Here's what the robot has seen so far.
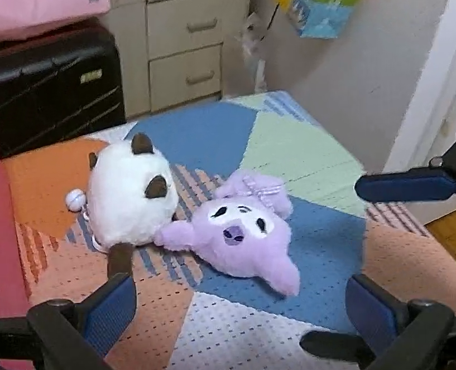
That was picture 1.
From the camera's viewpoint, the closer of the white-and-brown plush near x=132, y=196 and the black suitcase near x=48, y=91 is the white-and-brown plush.
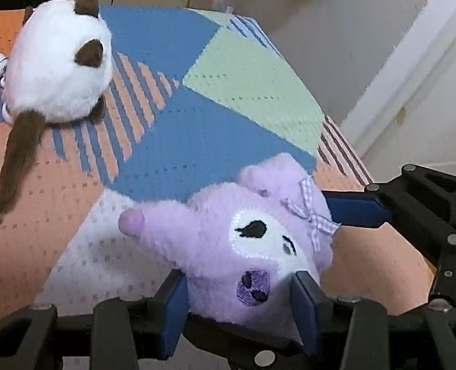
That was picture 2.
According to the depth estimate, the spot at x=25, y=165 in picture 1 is 15 inches from the camera.
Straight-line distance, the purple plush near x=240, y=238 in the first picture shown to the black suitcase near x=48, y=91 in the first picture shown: 27 inches.
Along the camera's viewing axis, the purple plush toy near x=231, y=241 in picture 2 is 6 inches out.
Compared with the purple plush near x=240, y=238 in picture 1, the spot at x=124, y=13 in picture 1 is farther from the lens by 29 inches.
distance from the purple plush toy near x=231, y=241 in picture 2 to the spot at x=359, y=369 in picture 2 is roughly 4 inches
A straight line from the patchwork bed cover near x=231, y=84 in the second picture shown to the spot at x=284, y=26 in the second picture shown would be 29 inches long.
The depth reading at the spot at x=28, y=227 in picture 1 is 13 inches.
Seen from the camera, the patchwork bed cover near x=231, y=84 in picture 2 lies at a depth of 14 inches.
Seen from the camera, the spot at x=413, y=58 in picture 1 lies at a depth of 30 inches.
